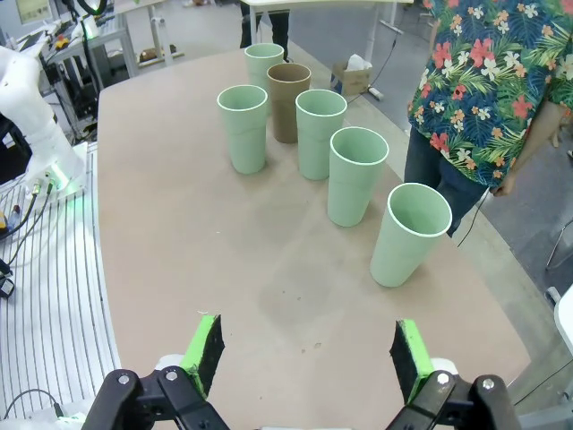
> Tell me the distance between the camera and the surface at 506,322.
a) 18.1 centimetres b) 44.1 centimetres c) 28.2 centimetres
b
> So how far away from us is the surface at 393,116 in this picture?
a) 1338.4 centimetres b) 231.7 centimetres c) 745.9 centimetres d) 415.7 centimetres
b
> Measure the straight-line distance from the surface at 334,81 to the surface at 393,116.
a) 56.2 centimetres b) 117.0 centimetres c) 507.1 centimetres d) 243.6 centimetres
a
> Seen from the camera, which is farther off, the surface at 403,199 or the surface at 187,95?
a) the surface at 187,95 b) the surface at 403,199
a
